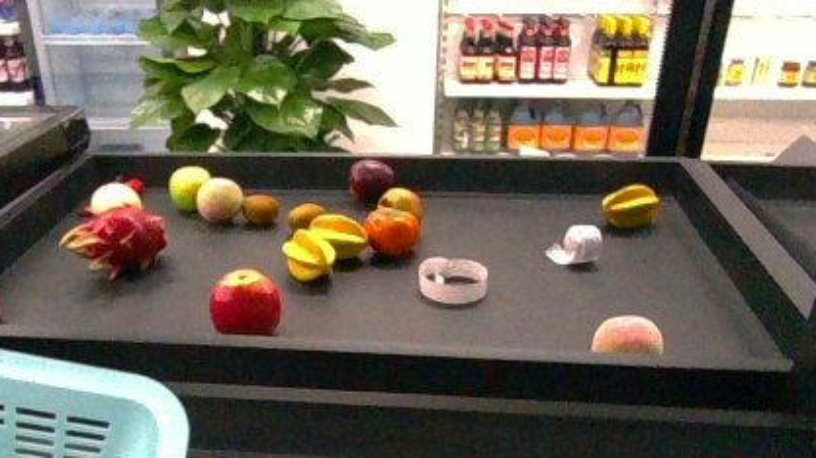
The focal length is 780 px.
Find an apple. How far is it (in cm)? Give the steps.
Location: (245, 302)
Edge pixels: (210, 301), (280, 301)
Size in pixels = 280 − 210 = 70 px
Actual size ≈ 8.9 cm
Distance from the camera = focal length × actual size / size in pixels = 780 × 8.9 / 70 = 99.2 cm
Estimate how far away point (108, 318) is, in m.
1.056
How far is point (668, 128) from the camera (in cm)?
177.3
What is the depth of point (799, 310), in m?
0.922
